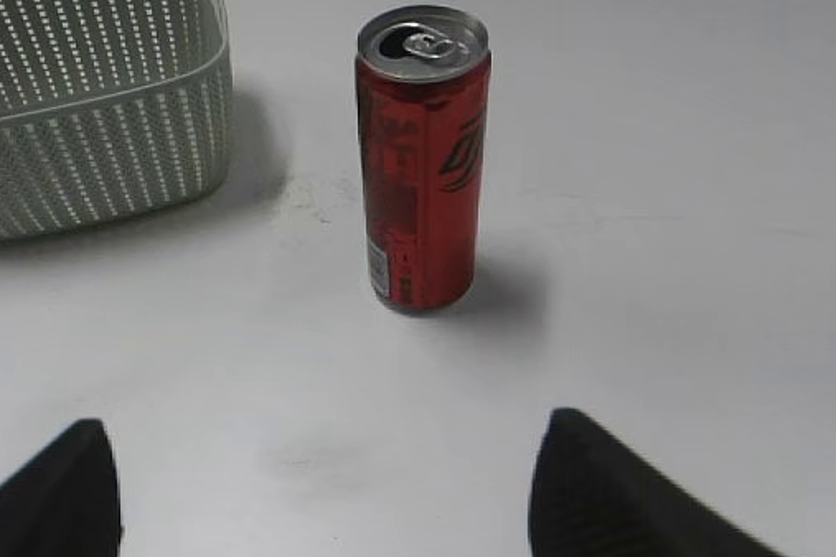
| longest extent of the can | 14.2 centimeters. |
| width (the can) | 5.1 centimeters. |
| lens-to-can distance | 32.3 centimeters. |
